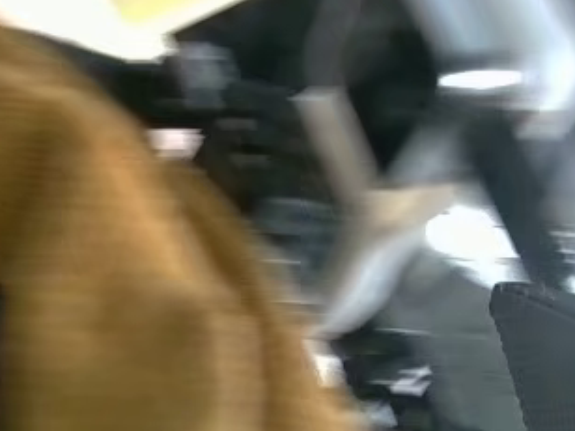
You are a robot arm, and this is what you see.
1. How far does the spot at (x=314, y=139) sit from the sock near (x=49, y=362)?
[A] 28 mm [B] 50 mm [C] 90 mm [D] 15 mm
C
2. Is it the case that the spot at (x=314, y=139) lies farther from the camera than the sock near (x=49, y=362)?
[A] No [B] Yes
B
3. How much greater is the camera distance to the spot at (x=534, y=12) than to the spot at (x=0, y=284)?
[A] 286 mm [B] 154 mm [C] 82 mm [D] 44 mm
D
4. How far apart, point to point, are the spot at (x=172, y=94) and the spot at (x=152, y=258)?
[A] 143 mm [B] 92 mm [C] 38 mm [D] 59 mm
B
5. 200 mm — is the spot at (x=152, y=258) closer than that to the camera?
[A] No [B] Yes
B
